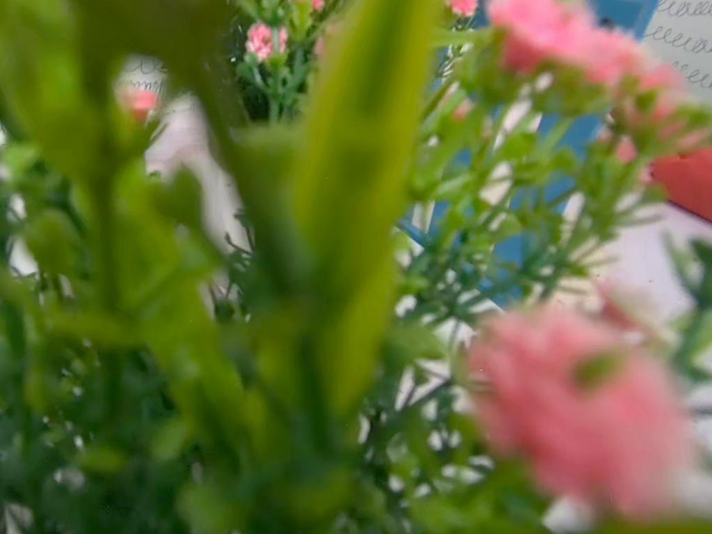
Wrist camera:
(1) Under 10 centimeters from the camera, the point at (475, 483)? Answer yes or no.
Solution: yes
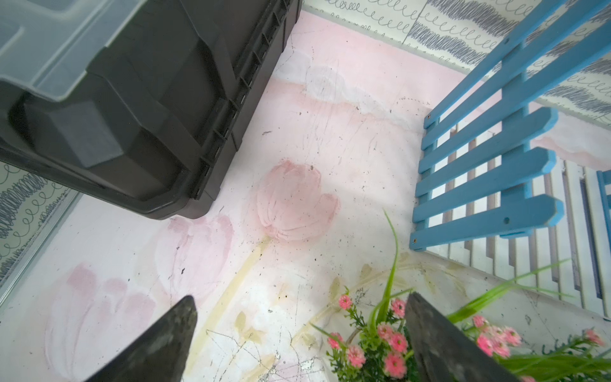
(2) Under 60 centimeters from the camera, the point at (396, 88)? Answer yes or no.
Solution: yes
